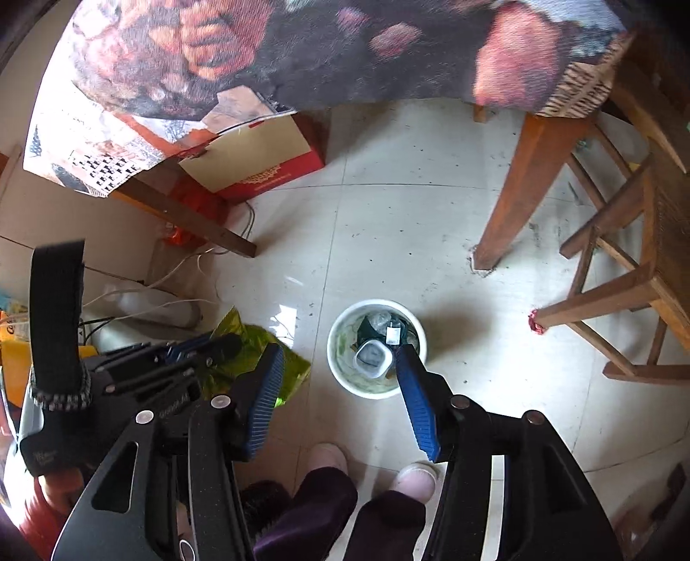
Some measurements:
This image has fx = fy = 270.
Looking at this photo, what's the depth of point (182, 146)? 21.1 centimeters
distance camera point (160, 294) 66.8 centimeters
From where this photo was taken, how far away is point (462, 330)? 56.1 centimeters
Which is the more faraway one, point (381, 314) or point (301, 152)? point (301, 152)
Checking: how far is point (440, 286) from my camera right now? 59.7 centimeters
Tell me how far into the scene point (488, 341) sits, measured from the camera. 53.5 centimeters
